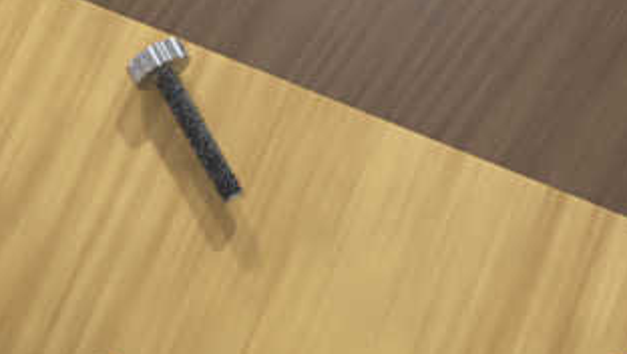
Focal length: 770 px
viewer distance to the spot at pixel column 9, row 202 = 23.1 centimetres
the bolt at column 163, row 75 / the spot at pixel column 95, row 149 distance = 3.3 centimetres
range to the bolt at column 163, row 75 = 22.8 centimetres
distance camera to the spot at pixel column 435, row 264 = 23.7 centimetres
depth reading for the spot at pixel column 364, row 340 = 23.2 centimetres
